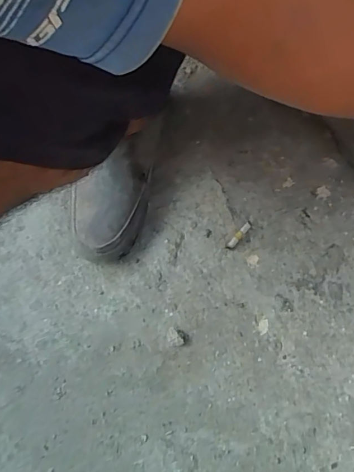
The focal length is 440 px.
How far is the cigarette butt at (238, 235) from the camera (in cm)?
53.3
